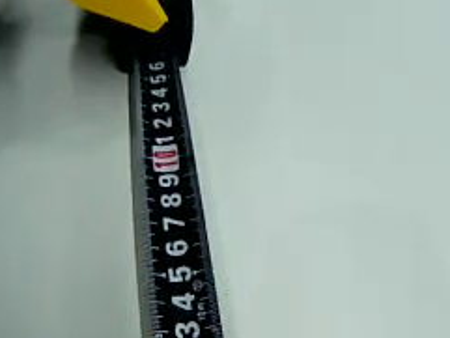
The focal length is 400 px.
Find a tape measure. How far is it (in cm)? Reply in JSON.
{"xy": [180, 316], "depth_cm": 12.6}
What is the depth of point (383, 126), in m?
0.179
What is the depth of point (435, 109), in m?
0.185
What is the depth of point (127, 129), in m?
0.182
